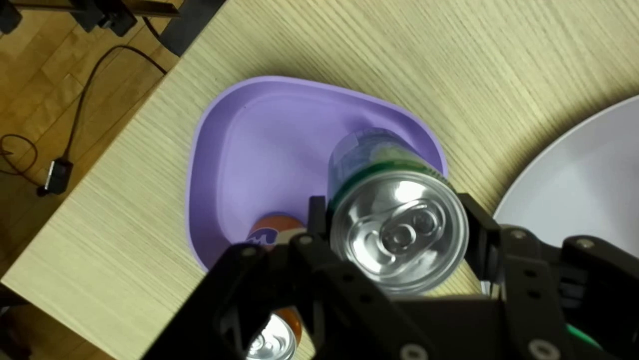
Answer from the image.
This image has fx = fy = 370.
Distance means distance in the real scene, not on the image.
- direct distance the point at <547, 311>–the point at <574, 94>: 23.0 cm
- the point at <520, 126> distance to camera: 26.6 cm
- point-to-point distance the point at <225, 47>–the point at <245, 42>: 1.5 cm
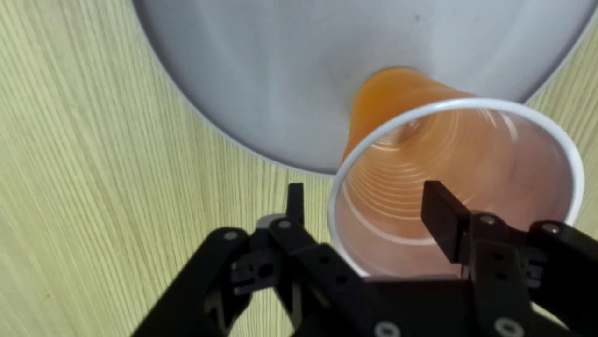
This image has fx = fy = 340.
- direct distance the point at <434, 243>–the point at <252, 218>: 14.7 cm
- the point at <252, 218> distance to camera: 27.6 cm
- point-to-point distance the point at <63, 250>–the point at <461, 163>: 32.7 cm
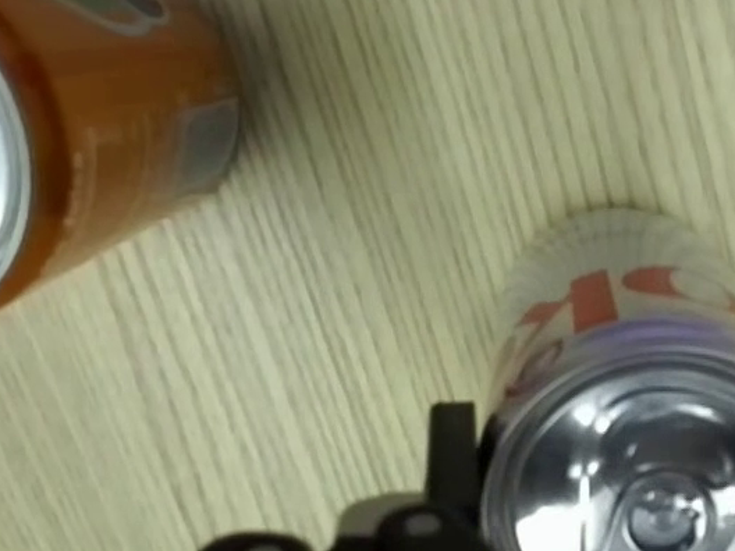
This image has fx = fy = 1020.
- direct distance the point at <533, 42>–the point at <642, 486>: 12.4 cm
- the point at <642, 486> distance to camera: 14.4 cm
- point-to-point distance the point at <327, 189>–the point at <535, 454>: 11.9 cm
